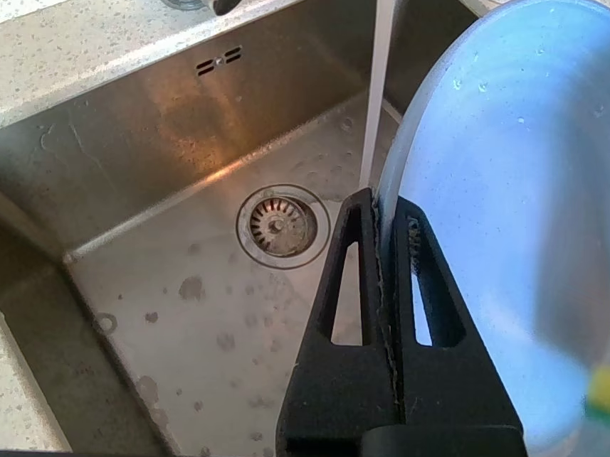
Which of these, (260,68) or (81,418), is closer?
(81,418)

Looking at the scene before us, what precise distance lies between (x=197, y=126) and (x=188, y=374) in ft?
0.916

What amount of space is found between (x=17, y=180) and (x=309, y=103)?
1.167 feet

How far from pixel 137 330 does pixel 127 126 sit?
23.1cm

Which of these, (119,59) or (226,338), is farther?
(226,338)

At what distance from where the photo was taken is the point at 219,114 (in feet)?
1.780

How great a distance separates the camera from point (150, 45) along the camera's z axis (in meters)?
0.429

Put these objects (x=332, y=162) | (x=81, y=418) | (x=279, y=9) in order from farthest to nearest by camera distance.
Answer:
(x=332, y=162) → (x=279, y=9) → (x=81, y=418)

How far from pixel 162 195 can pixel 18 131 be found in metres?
0.204

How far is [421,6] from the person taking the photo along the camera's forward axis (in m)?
0.550

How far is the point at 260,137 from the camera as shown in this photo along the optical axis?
2.054ft

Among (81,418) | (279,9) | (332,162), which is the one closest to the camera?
(81,418)

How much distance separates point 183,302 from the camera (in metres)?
0.560

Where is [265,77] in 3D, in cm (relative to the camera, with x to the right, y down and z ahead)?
(-4.5, -17.5, 53.8)

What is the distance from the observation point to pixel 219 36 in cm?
45.6

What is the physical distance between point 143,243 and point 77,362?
201 mm

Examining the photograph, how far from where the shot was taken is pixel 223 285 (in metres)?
0.570

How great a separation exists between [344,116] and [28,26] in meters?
0.395

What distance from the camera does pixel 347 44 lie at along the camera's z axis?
1.895ft

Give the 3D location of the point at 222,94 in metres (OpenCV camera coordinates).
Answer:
(-0.092, -0.150, 0.521)

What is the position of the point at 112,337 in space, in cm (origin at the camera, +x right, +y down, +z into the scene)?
(-21.8, 12.4, 53.8)

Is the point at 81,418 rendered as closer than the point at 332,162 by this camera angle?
Yes

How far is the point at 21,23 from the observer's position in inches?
16.81
